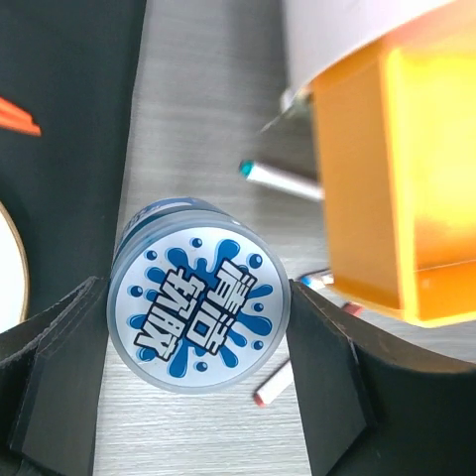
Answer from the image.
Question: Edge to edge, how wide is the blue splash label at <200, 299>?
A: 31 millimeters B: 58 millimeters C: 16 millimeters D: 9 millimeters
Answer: B

